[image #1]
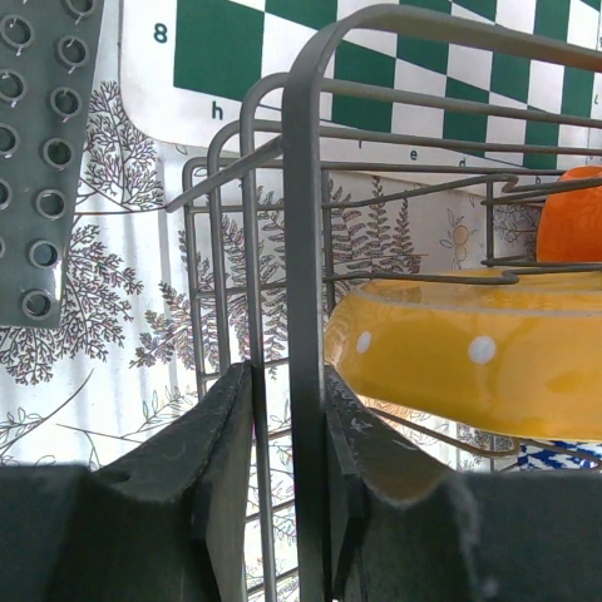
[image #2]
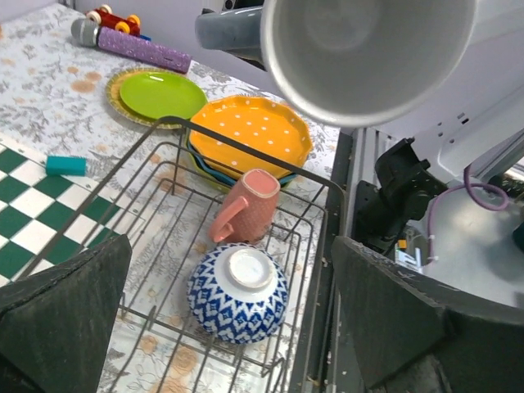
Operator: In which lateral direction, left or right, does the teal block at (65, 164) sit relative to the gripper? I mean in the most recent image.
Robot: Left, that's it.
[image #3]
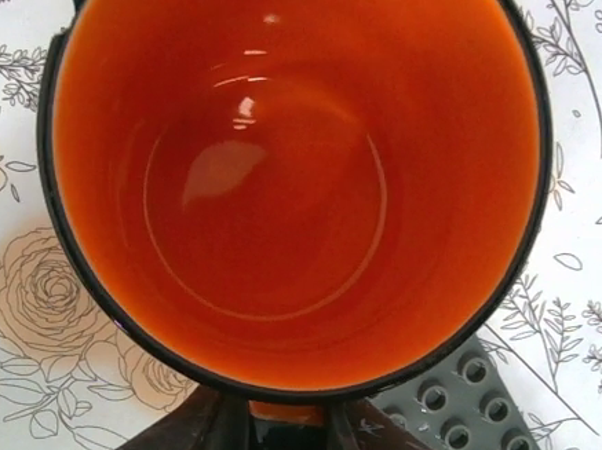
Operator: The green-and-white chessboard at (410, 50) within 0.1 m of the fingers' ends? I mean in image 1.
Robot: no
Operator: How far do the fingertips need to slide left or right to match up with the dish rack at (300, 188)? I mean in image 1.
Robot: 0.004 m to the right, roughly.
